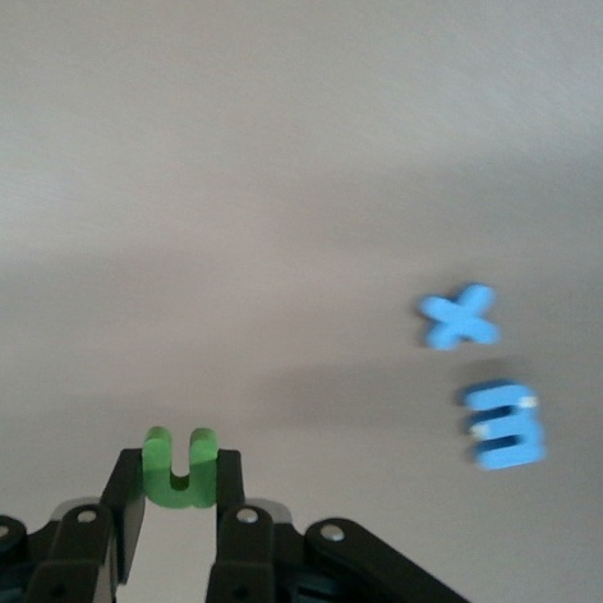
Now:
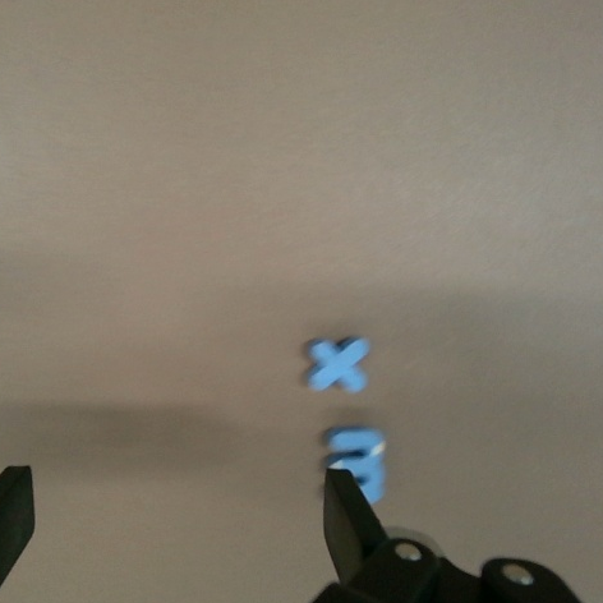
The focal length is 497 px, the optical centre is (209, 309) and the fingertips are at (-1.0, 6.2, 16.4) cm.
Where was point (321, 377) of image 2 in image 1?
[443, 334]
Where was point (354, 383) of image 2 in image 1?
[484, 335]
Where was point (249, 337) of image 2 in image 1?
[351, 309]
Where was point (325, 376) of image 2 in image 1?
[447, 332]
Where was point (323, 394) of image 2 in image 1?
[450, 351]
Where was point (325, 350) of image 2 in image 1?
[440, 306]
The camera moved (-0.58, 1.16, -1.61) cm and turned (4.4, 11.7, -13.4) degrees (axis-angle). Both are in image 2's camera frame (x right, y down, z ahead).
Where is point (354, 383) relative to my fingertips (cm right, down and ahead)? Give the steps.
Same point in image 1: (484, 335)
Lens distortion: small
Corrected for the turn = (484, 335) rotated by (-4.4, -11.7, 13.4) degrees = (350, 417)
Shift in y = 417 - 383 = 34 px
Pixels from centre = 417 - 309 = 108 px
Depth = (focal length · move down - pixels from centre · move ahead) / shift = (497 · 1.16 - 108 · (-1.61)) / 34 = (576.52 - (-173.88)) / 34 = 750.4 / 34 = 22.1 cm
Right of the camera = (x - centre x) · depth / focal length = (354 - 209) · 22.1 / 497 = 6.4 cm
Down from the camera = (y - centre y) · depth / focal length = (383 - 309) · 22.1 / 497 = 3.3 cm
From the fingertips = (right, down, depth) - fingertips = (6.4, 3.3, 22.1) - (-1.0, 6.2, 16.4) = (7.4, -2.9, 5.7) cm
Between the fingers? no
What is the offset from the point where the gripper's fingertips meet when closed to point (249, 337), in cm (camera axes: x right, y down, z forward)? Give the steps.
Same point in image 1: (351, 309)
Lens distortion: small
Corrected for the turn = (351, 309) rotated by (-4.4, -11.7, 13.4) degrees = (239, 367)
Shift in y = 367 - 337 = 30 px
Pixels from centre = 367 - 309 = 58 px
Depth = (focal length · move down - pixels from centre · move ahead) / shift = (497 · 1.16 - 58 · (-1.61)) / 30 = (576.52 - (-93.38)) / 30 = 669.9 / 30 = 22.3 cm
Right of the camera = (x - centre x) · depth / focal length = (249 - 209) · 22.3 / 497 = 1.8 cm
Down from the camera = (y - centre y) · depth / focal length = (337 - 309) · 22.3 / 497 = 1.3 cm
From the fingertips = (right, down, depth) - fingertips = (1.8, 1.3, 22.3) - (-1.0, 6.2, 16.4) = (2.8, -4.9, 5.9) cm
Between the fingers? no
